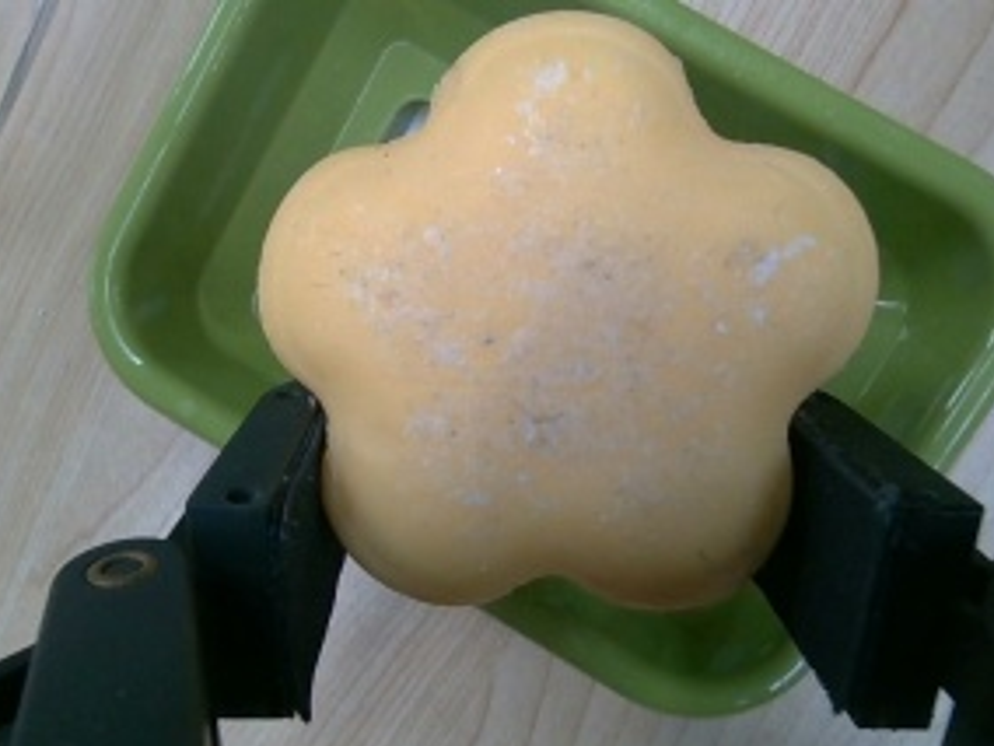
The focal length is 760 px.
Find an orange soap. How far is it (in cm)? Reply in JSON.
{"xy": [568, 306], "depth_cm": 6.3}
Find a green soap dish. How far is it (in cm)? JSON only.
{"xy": [950, 225], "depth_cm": 10.8}
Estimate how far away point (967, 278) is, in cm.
10.9
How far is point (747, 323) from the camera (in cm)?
6.3
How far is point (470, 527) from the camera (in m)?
0.067
